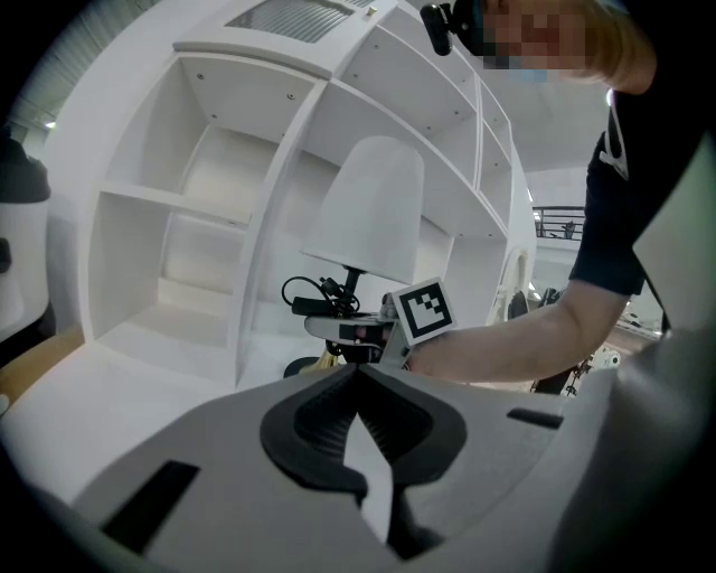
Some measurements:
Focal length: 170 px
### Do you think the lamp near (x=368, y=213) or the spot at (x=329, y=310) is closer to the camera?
lamp near (x=368, y=213)

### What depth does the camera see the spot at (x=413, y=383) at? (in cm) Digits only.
8

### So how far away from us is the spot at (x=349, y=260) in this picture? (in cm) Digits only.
17

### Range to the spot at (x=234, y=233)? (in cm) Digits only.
36

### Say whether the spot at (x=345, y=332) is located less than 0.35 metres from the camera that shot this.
Yes.

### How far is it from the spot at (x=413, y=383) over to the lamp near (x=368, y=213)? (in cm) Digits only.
17

